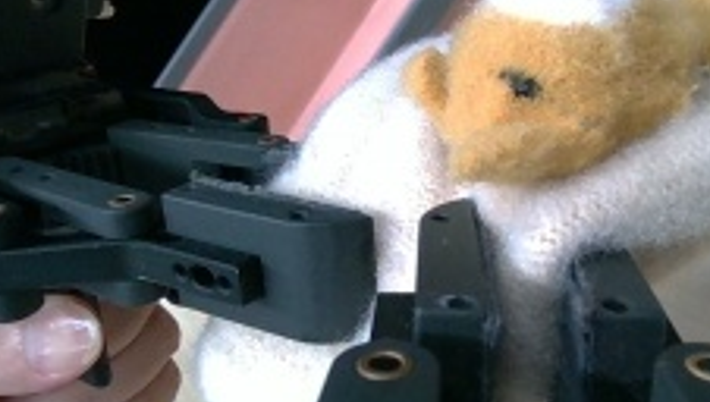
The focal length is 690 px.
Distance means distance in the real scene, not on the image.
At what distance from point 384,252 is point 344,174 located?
22mm

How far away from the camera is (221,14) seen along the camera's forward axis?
0.418 m

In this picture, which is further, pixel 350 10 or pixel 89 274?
pixel 350 10

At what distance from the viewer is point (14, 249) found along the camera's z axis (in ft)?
0.427

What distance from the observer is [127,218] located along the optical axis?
0.421 feet

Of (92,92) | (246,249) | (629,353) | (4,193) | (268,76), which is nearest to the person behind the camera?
(629,353)

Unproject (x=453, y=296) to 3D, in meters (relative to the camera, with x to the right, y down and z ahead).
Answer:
(0.011, 0.010, 0.074)

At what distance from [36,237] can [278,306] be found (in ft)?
0.161

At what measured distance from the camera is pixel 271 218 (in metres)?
0.109

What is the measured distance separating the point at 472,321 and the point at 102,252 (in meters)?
0.081

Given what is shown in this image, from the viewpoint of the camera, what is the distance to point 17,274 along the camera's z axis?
13.1 cm

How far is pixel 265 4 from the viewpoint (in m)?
0.425

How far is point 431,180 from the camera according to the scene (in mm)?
117

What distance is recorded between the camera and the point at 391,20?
44.0cm

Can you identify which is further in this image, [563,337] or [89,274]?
[89,274]

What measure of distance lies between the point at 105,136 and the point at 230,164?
0.130 ft

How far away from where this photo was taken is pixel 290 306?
119 mm

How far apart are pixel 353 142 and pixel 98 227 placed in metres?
0.049

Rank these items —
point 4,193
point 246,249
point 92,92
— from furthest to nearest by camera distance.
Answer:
point 92,92 > point 4,193 > point 246,249

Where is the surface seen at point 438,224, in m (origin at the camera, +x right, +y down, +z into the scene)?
(0.012, 0.003, 0.095)

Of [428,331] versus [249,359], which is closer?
[428,331]

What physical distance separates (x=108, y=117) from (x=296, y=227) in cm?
10.8

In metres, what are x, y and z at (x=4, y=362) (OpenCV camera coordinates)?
(-0.072, 0.034, 0.151)
